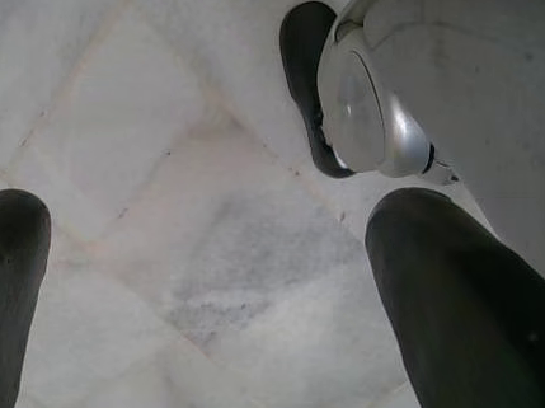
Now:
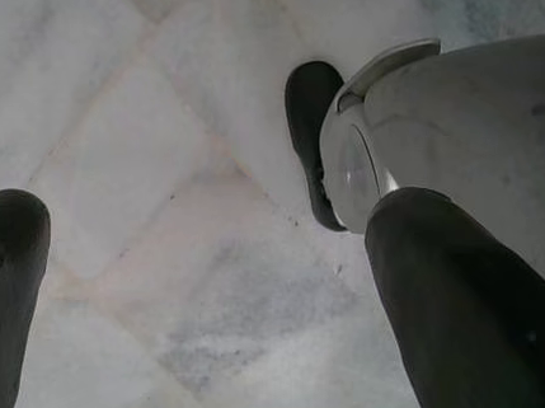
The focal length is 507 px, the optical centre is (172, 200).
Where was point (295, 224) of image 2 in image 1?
[295, 174]
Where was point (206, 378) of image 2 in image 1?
[213, 332]
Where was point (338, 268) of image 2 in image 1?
[341, 216]
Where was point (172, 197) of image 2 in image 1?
[168, 153]
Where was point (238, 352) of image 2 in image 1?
[243, 306]
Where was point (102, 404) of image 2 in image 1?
[111, 364]
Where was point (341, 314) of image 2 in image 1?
[345, 262]
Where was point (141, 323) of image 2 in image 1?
[145, 282]
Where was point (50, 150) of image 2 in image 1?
[40, 112]
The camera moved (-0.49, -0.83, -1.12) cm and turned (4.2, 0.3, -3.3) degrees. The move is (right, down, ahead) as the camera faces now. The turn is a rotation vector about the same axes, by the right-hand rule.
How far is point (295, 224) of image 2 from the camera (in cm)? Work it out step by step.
Same point in image 1: (295, 174)
Lens distortion: small
Without the rotation = (295, 174) rotated by (-4.2, -0.3, 3.3) degrees = (292, 218)
Shift in y = 218 - 224 = -6 px, too small to triangulate
Depth by eye ≈ 59.0 cm
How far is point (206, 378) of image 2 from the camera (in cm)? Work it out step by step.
Same point in image 1: (213, 332)
Lens distortion: small
Without the rotation = (213, 332) rotated by (-4.2, -0.3, 3.3) degrees = (202, 375)
Shift in x = 202 - 206 = -4 px, too small to triangulate
Depth by eye ≈ 63.8 cm
